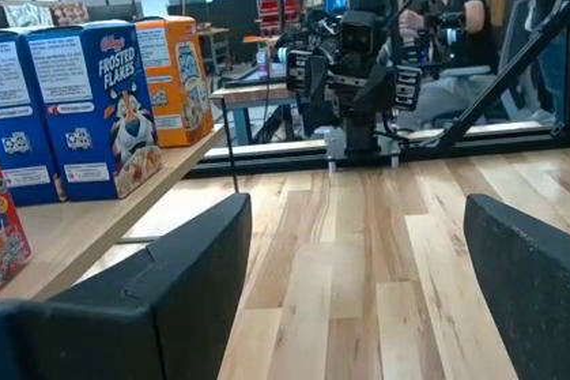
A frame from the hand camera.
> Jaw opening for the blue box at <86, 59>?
About 7.6 centimeters across.
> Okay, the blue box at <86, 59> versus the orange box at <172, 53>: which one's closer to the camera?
The closer one is the blue box.
